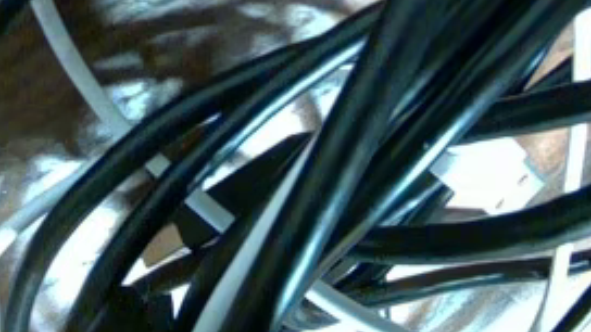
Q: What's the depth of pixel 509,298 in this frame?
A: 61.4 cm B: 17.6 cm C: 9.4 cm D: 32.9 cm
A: B
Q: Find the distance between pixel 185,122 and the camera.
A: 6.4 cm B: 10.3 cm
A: B
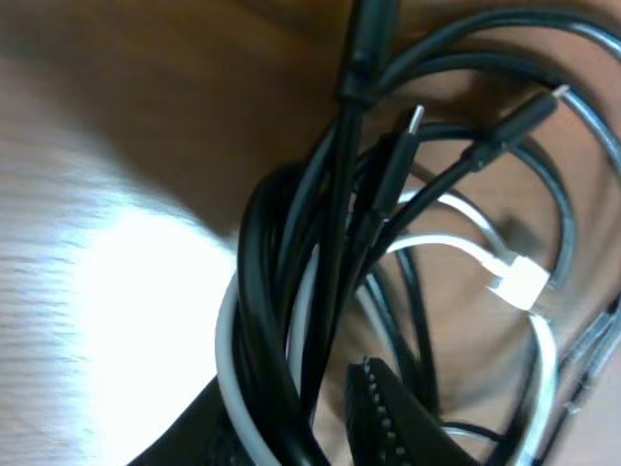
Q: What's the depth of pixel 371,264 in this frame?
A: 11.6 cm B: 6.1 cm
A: A
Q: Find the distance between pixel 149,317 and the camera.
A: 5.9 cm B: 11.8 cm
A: B
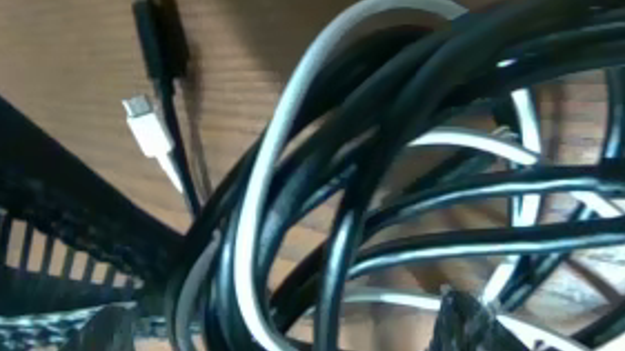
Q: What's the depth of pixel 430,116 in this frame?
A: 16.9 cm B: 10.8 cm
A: B
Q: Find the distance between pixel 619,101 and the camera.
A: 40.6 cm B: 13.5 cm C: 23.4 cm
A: B
